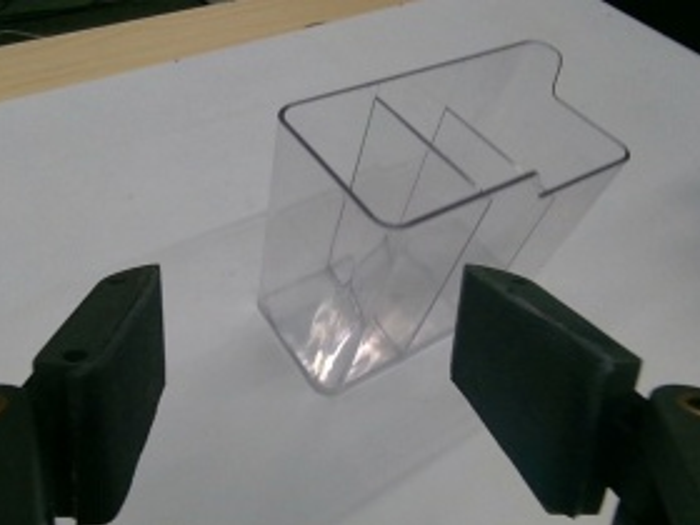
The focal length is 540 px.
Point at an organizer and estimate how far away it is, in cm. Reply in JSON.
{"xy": [426, 236], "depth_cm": 15.8}
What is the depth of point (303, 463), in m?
0.21
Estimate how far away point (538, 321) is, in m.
0.08
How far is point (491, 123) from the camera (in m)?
0.24
